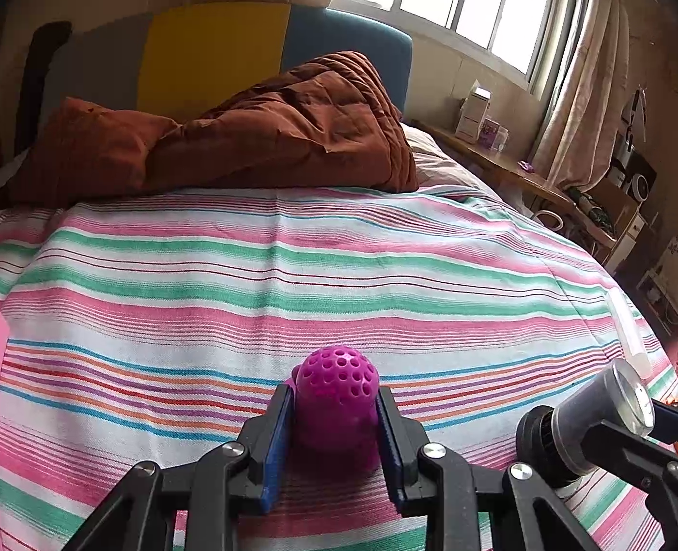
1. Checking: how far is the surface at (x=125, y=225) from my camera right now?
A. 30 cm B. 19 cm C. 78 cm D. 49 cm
B
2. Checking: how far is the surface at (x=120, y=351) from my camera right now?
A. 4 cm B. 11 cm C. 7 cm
B
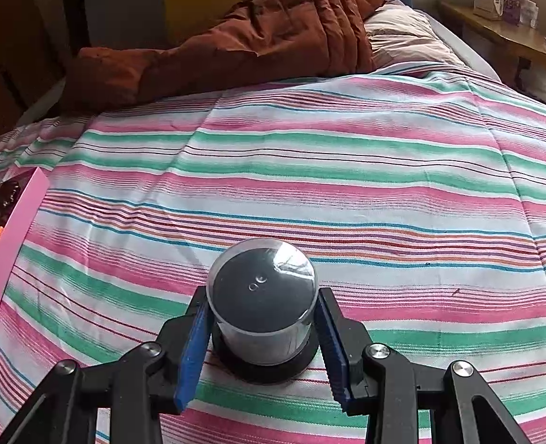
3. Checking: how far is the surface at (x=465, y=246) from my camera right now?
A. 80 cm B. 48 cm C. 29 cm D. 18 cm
D
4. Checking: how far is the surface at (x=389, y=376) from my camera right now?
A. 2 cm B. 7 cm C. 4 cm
B
